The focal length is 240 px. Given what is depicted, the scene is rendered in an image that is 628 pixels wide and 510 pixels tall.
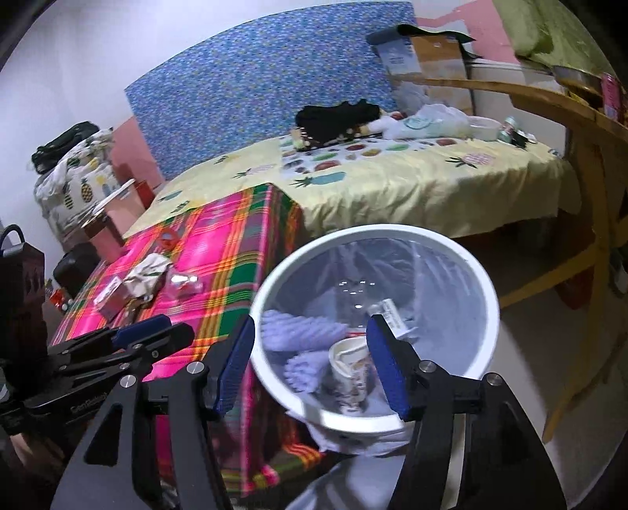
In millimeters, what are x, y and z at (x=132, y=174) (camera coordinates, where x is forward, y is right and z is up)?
(1353, -1293, 633)

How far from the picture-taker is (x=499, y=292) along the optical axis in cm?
63.7

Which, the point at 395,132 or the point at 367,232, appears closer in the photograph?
the point at 367,232

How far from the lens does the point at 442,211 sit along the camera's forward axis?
21.64 inches

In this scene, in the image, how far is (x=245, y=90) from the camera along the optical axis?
1130 millimetres

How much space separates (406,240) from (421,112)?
88.7 centimetres

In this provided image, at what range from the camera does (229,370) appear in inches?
3.11

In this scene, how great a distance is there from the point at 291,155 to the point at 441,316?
95.1cm

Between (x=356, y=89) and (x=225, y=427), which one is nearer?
(x=225, y=427)

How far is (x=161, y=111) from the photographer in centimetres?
113.1

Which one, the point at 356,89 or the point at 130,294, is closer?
the point at 130,294

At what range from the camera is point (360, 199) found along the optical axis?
1.859ft

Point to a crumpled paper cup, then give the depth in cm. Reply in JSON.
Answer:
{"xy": [349, 373], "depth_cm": 21.4}

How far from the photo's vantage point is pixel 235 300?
0.268m

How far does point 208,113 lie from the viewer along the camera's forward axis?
119.6cm

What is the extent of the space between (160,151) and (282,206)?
1.394 meters

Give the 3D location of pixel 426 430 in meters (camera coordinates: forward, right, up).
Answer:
(0.048, 0.033, -0.047)

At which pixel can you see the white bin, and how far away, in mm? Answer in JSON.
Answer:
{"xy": [487, 283], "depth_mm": 179}

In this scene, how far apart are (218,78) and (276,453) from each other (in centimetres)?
162.1
